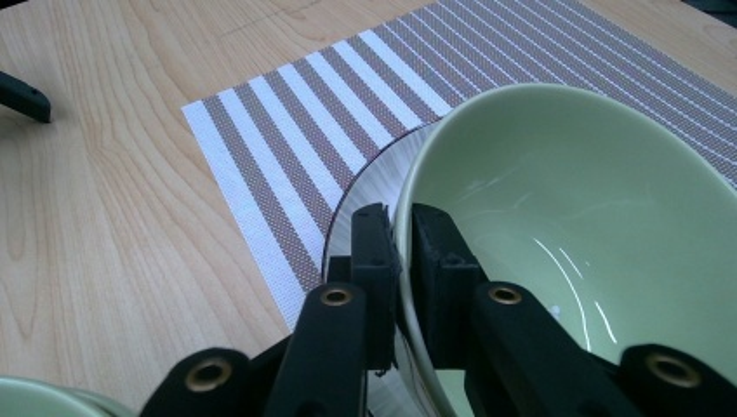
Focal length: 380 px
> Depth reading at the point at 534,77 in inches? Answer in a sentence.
Seen from the camera, the point at 534,77 lies at a depth of 10.1 in.
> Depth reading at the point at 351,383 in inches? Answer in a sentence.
Seen from the camera, the point at 351,383 lies at a depth of 1.9 in.
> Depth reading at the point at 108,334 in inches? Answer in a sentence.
Seen from the camera, the point at 108,334 lies at a depth of 7.2 in.
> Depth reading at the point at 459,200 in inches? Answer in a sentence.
Seen from the camera, the point at 459,200 lies at a depth of 6.1 in.
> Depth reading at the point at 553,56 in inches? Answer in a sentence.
Seen from the camera, the point at 553,56 lies at a depth of 10.5 in.
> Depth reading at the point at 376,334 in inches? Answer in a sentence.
Seen from the camera, the point at 376,334 lies at a depth of 2.9 in.
